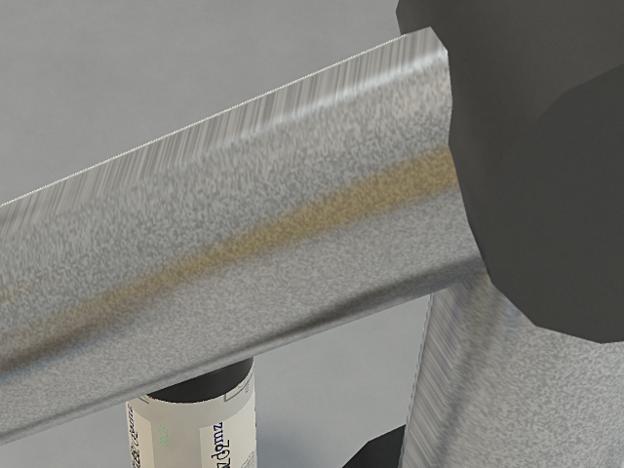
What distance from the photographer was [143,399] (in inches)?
34.90

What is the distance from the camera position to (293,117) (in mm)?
558

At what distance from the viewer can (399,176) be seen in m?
0.537

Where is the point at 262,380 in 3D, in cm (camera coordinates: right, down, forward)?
(-2.9, 8.7, 103.6)

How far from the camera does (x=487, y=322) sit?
22.45 inches

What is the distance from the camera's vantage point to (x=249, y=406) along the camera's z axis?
2.981 ft

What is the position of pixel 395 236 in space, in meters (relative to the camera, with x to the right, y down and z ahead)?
(0.026, 0.001, 0.545)

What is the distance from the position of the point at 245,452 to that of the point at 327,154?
0.405m

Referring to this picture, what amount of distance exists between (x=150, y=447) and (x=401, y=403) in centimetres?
17.8

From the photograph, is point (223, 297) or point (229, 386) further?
point (229, 386)

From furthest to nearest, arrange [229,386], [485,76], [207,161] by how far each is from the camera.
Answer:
[229,386] → [207,161] → [485,76]

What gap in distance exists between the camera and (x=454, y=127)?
1.723 feet

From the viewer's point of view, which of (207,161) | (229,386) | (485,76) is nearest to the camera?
(485,76)

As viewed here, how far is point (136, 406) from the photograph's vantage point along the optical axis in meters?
0.896

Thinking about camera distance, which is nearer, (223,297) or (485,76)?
(485,76)

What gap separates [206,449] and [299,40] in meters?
0.504

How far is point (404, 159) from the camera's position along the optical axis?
1.758ft

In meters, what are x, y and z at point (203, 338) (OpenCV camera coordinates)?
(-0.036, 0.035, 0.583)

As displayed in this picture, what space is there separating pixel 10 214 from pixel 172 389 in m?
0.276

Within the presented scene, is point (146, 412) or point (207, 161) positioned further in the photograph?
point (146, 412)

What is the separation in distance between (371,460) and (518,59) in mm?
255

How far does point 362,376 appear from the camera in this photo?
3.407ft

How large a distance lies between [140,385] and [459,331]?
0.373 ft
